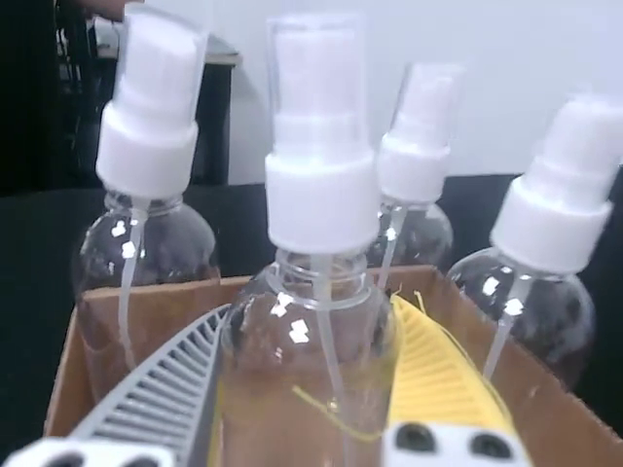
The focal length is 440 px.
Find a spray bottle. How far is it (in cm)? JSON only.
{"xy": [416, 231], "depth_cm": 13.7}
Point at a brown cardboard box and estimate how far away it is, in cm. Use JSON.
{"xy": [587, 445], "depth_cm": 12.9}
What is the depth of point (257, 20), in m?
1.690
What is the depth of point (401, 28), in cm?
110.7
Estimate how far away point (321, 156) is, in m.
0.082
